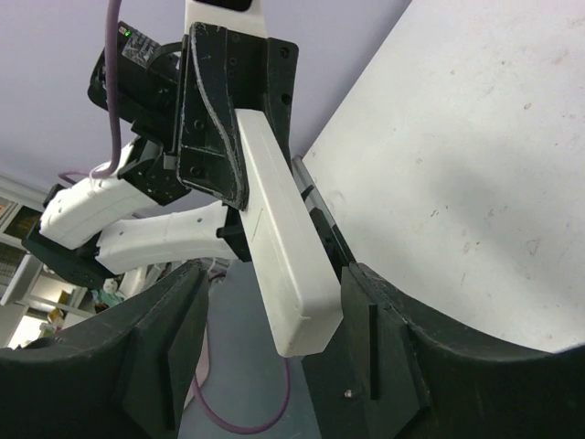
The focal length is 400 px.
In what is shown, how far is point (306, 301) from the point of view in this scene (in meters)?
0.140

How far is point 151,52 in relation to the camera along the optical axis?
0.305m

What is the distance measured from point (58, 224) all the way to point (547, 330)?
0.507 metres

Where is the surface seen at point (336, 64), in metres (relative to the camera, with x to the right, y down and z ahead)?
(0.078, -0.274, 0.702)

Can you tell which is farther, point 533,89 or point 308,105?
point 308,105

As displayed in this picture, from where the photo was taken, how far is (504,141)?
379 mm

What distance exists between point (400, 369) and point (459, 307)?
0.295 m

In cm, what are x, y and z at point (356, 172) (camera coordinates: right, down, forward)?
(9.3, -6.9, 58.1)

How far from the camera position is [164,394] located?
0.094 metres

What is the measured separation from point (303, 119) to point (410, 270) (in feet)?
1.382

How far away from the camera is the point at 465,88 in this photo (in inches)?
18.00

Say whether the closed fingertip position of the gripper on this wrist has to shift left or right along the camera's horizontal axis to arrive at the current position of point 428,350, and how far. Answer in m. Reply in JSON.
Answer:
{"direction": "right", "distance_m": 0.030}

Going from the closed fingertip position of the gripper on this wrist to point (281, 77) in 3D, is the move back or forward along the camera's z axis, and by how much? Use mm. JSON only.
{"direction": "forward", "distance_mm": 108}

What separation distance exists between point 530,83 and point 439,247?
17.8cm

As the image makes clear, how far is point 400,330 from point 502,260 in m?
0.292

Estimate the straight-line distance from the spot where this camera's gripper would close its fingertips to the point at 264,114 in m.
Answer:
0.122

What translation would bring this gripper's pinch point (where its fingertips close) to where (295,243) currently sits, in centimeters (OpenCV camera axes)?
(0.8, -0.8, 1.0)

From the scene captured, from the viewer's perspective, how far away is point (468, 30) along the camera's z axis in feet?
1.622

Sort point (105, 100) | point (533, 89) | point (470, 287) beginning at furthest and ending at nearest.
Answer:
point (533, 89) → point (470, 287) → point (105, 100)

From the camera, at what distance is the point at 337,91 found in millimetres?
727

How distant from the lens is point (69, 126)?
0.664m

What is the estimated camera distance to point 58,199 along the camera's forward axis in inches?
18.94

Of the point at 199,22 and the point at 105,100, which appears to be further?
the point at 105,100

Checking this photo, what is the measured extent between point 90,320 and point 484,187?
0.371m

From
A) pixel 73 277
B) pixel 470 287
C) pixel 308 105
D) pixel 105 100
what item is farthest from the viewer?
pixel 308 105

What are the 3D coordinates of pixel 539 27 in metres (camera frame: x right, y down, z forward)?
(0.249, -0.193, 0.401)

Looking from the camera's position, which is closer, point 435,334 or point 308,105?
point 435,334
